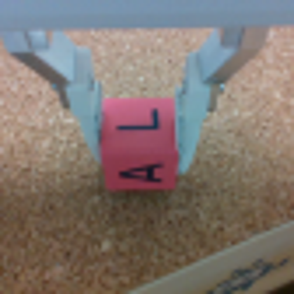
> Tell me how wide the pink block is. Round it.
About 3 cm
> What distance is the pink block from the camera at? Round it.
About 17 cm
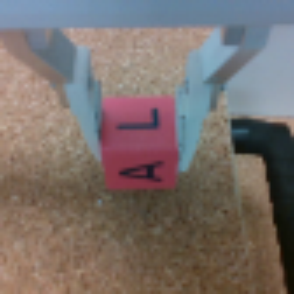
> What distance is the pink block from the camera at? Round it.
About 17 cm
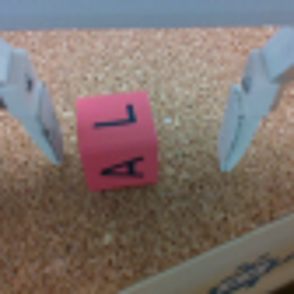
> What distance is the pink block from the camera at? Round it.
About 16 cm
